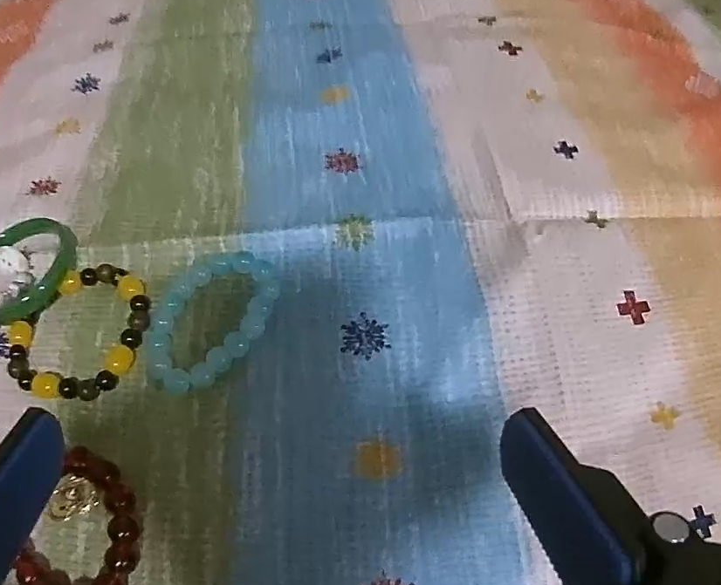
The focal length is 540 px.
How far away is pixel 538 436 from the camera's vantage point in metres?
0.104

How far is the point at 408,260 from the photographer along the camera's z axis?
0.884 feet

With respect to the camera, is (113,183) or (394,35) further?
(394,35)

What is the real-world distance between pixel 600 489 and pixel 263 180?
0.841 feet

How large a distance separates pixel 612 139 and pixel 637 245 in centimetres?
9.1

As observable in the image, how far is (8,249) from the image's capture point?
26.0 centimetres

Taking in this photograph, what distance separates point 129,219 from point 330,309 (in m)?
0.128

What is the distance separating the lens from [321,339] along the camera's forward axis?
24.4 cm

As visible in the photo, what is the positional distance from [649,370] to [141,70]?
39.8 cm

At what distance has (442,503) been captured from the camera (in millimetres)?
202

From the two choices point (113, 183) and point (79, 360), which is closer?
point (79, 360)

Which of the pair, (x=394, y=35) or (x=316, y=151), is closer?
(x=316, y=151)

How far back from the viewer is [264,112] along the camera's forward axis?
334 millimetres

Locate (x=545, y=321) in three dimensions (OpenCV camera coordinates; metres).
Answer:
(0.091, 0.014, 0.250)

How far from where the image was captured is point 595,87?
36.3cm

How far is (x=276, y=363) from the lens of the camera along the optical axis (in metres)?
0.236

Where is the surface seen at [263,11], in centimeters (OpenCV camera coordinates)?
(-7.9, -24.4, 41.4)
